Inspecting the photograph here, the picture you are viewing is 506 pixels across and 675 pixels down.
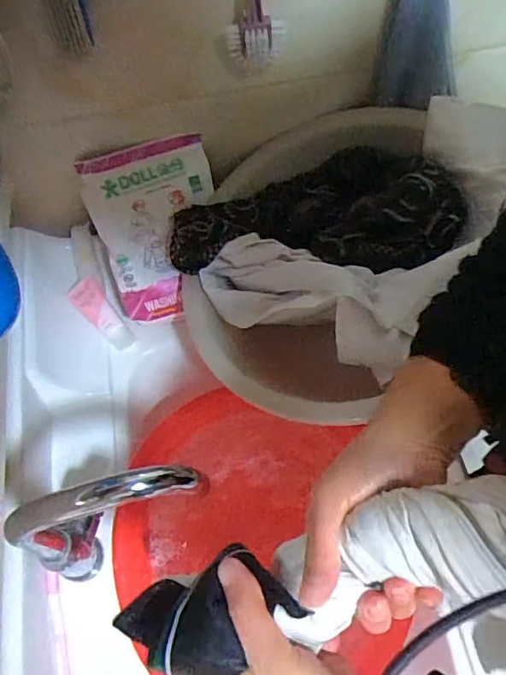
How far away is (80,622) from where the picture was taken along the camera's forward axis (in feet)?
1.725

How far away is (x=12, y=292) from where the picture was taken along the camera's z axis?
332 millimetres

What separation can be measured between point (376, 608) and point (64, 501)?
220 millimetres

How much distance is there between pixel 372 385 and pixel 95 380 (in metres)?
0.331

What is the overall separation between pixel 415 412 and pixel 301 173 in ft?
1.350

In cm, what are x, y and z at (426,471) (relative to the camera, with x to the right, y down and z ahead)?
(10.3, 7.9, 31.1)

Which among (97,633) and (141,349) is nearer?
(97,633)

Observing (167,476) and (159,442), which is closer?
(167,476)

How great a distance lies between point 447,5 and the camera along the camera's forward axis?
0.542 metres

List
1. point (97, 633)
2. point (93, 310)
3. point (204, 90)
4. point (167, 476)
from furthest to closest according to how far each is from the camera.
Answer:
point (93, 310) → point (204, 90) → point (97, 633) → point (167, 476)

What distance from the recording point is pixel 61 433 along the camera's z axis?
23.50 inches

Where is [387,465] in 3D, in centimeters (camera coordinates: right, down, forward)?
(8.0, 7.6, 31.1)

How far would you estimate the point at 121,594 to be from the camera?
56.1 cm

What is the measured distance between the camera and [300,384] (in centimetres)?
53.3

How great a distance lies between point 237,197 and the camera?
651 mm

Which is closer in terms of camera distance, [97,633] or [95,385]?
[97,633]

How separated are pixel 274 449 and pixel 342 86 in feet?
1.439

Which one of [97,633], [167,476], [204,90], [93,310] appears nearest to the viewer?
[167,476]

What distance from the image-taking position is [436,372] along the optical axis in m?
0.321

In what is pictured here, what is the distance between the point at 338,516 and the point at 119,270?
418 mm

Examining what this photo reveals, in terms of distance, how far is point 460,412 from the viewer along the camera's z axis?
0.322 meters

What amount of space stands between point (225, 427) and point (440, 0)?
20.53 inches

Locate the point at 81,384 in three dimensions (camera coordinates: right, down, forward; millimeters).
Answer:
(-204, 56, 624)
